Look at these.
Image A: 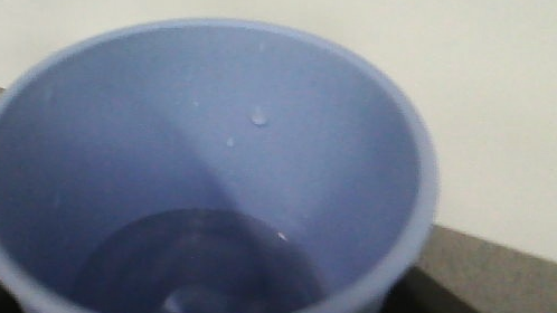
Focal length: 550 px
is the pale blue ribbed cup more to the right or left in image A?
left
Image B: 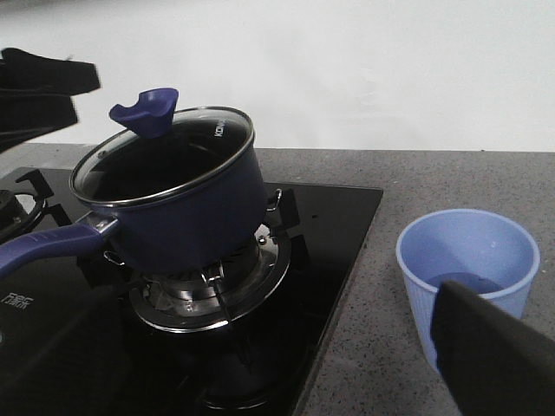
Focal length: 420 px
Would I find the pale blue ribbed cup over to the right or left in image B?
right
